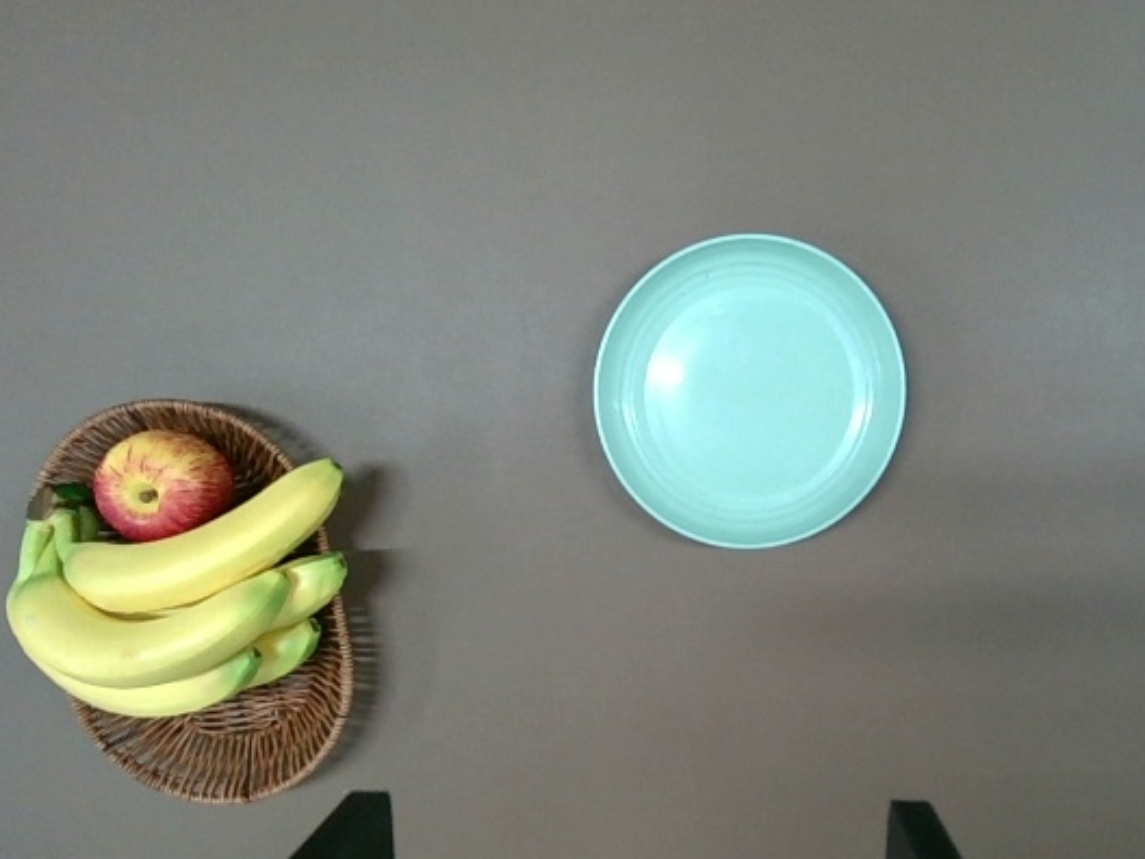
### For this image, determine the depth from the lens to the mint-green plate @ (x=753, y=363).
55.1 centimeters

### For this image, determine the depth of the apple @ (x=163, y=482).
50.9 centimeters

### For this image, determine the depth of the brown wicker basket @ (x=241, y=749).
59.6 centimeters

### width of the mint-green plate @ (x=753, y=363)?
19.8 centimeters

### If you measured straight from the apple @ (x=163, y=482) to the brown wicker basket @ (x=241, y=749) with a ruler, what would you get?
20.5 centimeters

